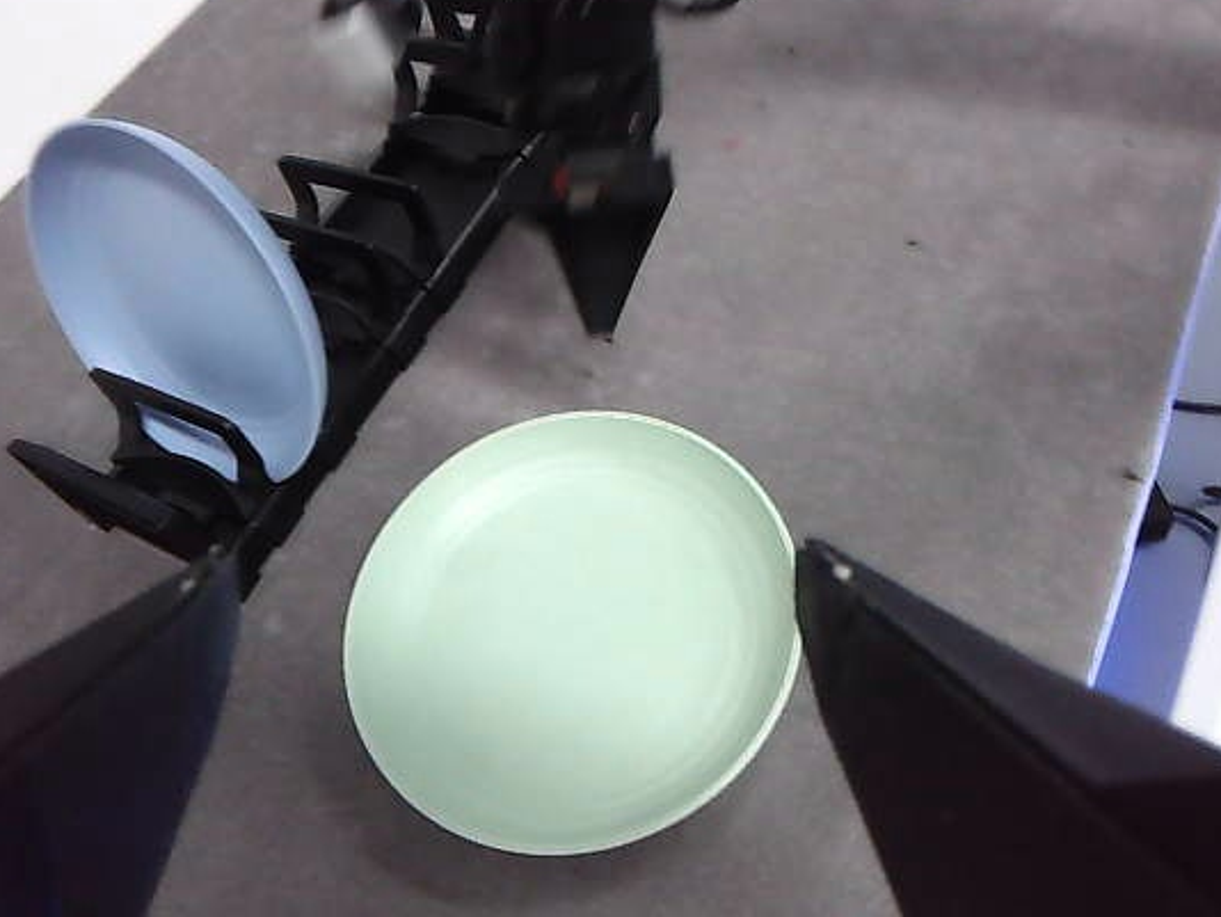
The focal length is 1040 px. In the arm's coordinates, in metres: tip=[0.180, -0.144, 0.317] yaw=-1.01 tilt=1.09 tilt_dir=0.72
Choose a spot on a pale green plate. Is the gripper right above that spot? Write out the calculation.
Pale green plate: at (570, 625)
Spot straight below the gripper: below the image
Error right in the image: about -0.070 m
Error up in the image: about 0.149 m
Image right, in the arm's axes = (cos(yaw), sin(yaw)) = (cos(-1.01), sin(-1.01)) = (0.532, -0.847)
Image up, in the arm's axes = (-sin(yaw), cos(yaw)) = (0.847, 0.532)
Move = error right * image right + error up * image up = -0.070 * (0.532, -0.847) + 0.149 * (0.847, 0.532) = (0.089, 0.139) m
Target = tip + move = (0.180, -0.144) + (0.089, 0.139) = (0.269, -0.005) m
Length of the move = sqrt(0.089^2 + 0.139^2) = 0.165 m
Lined up (within 0.02 m)? 0.165 >= 0.02, so no
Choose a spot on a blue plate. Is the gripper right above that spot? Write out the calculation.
Blue plate: at (170, 289)
Spot straight below the gripper: below the image
Error right in the image: about -0.247 m
Error up in the image: about 0.316 m
Image right, in the arm's axes = (cos(yaw), sin(yaw)) = (cos(-1.01), sin(-1.01)) = (0.532, -0.847)
Image up, in the arm's axes = (-sin(yaw), cos(yaw)) = (0.847, 0.532)
Move = error right * image right + error up * image up = -0.247 * (0.532, -0.847) + 0.316 * (0.847, 0.532) = (0.136, 0.377) m
Target = tip + move = (0.180, -0.144) + (0.136, 0.377) = (0.316, 0.233) m
Length of the move = sqrt(0.136^2 + 0.377^2) = 0.401 m
Lined up (within 0.02 m)? 0.401 >= 0.02, so no
